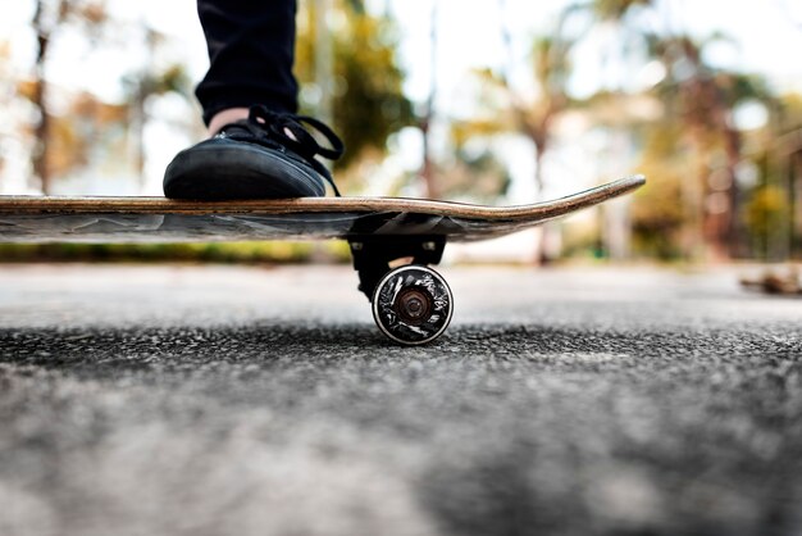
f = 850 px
the skateboard truck distance from viewpoint	59.8 cm
point <400, 308>/point <424, 251> farther from lens	Point <424, 251>
camera-to-black sneaker distance	57.9 cm
depth reading for point <215, 39>	70.7 cm
